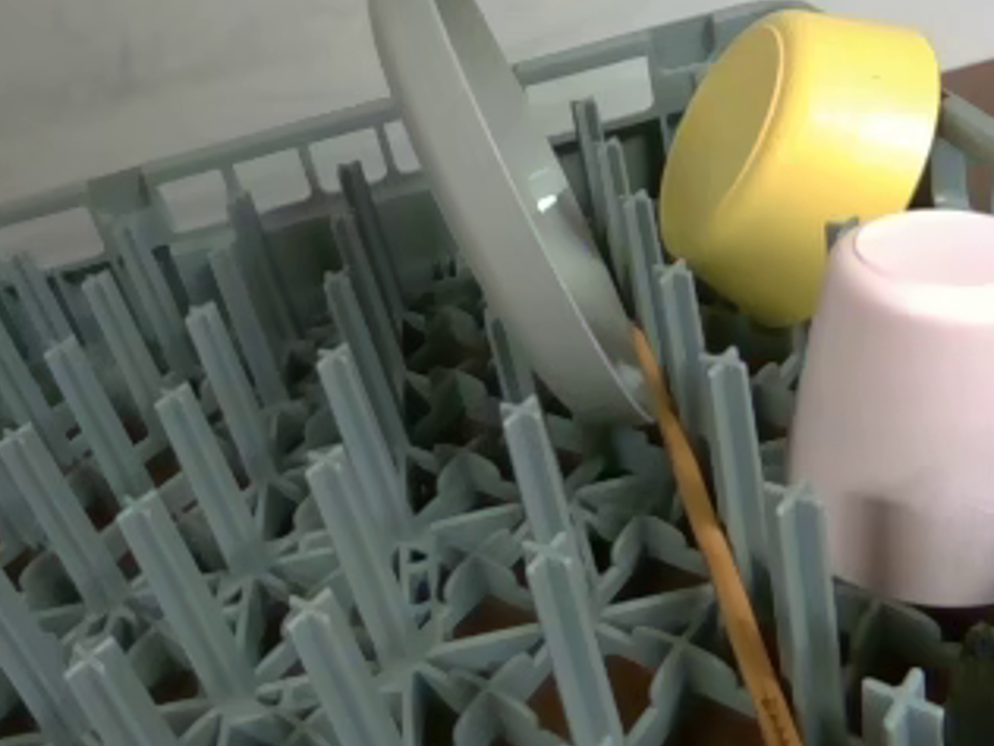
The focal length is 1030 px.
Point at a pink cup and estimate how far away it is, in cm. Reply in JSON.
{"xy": [942, 360], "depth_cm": 23.7}
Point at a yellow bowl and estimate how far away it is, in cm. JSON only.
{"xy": [803, 143], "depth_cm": 33.1}
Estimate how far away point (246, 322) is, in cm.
43.8
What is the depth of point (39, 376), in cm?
50.1
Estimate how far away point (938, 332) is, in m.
0.236
